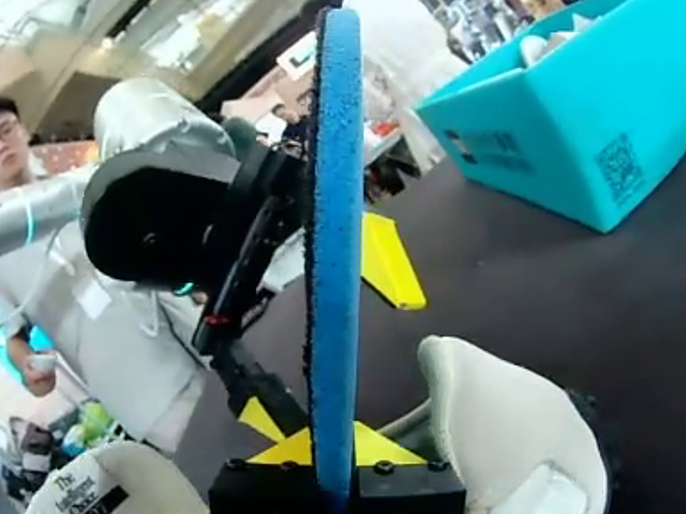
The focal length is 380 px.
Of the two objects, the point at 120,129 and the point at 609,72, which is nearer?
the point at 609,72

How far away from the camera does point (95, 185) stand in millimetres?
153

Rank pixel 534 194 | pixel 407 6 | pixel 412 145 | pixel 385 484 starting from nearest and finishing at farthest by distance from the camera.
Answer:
1. pixel 385 484
2. pixel 534 194
3. pixel 407 6
4. pixel 412 145

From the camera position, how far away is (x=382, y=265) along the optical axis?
14.2 centimetres

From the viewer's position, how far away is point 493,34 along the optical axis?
11.830 ft

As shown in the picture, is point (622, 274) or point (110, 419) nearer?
point (622, 274)

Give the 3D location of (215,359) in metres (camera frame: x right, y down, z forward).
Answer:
(-0.075, 0.059, 0.207)

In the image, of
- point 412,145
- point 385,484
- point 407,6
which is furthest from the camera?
point 412,145

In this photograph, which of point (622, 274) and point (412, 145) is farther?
point (412, 145)

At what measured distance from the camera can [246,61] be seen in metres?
6.42

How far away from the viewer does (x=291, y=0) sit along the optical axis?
5.84m

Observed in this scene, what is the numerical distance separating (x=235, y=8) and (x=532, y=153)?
23.489 ft

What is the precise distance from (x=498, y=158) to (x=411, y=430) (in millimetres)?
325

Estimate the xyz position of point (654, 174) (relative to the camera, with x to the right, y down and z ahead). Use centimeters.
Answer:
(25.3, -7.3, 22.5)

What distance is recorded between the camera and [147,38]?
4.83 meters

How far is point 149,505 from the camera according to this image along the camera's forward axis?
111mm

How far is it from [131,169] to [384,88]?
3.982 ft

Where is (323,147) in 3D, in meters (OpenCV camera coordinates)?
(-0.003, -0.018, 0.062)

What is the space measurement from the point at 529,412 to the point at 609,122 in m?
0.24

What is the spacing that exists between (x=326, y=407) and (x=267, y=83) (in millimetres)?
7606

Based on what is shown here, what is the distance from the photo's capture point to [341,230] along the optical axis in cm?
6.3

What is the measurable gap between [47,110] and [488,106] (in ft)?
20.63

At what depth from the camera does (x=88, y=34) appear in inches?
150.12
